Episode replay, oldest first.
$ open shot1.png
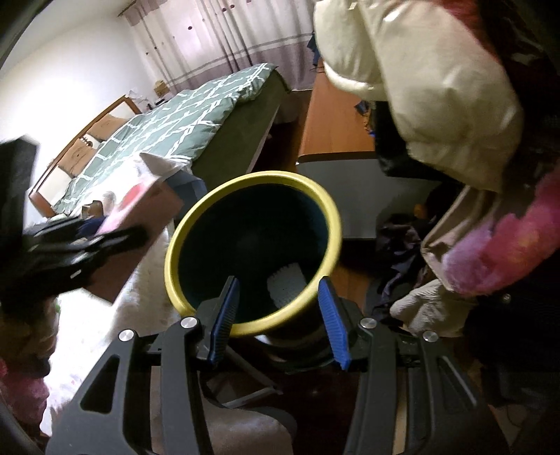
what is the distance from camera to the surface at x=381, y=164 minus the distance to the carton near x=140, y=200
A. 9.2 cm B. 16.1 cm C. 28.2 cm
B.
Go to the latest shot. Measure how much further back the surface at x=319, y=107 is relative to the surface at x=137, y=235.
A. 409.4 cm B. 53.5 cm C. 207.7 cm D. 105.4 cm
B.
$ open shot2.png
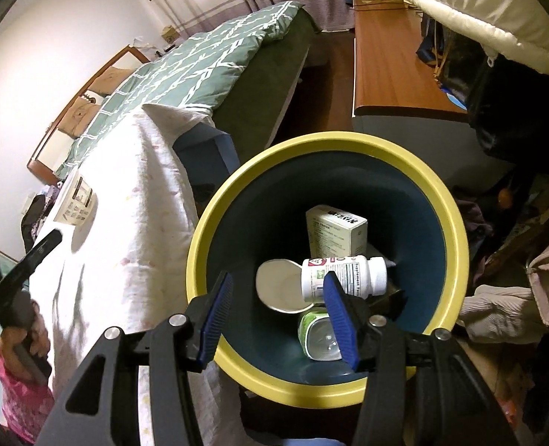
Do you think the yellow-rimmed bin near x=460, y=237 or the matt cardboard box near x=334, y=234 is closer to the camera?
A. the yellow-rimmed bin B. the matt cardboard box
A.
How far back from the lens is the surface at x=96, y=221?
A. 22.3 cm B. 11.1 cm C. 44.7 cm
A.
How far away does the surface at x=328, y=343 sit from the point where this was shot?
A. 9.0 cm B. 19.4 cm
B.
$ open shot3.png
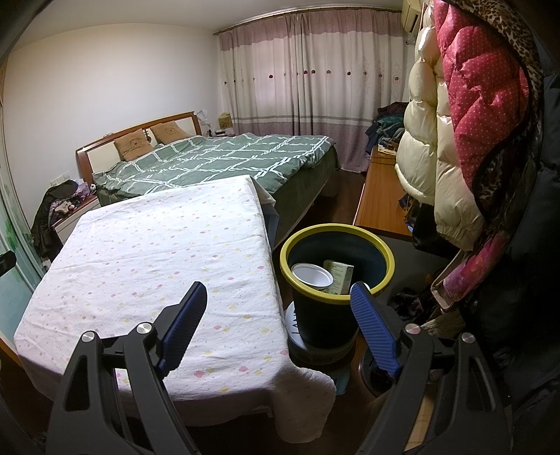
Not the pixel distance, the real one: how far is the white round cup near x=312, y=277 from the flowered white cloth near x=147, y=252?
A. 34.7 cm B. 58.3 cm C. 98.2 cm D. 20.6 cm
A.
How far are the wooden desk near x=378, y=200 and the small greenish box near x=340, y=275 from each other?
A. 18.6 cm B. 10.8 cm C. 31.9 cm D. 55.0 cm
D.
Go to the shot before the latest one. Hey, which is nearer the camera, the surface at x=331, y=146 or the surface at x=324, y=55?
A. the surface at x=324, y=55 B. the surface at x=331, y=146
B.
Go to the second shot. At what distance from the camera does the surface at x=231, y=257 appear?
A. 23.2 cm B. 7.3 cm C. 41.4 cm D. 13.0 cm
A.
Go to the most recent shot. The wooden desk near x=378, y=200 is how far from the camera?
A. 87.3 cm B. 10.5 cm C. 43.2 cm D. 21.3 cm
A.
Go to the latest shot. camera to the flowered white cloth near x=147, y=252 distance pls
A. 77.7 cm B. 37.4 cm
B.
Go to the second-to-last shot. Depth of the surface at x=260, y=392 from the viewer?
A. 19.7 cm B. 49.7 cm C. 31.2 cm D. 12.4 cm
D.
